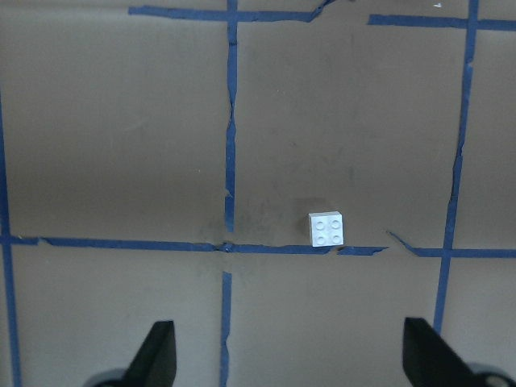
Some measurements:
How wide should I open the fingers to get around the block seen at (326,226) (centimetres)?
3.4
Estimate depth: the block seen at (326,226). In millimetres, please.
383
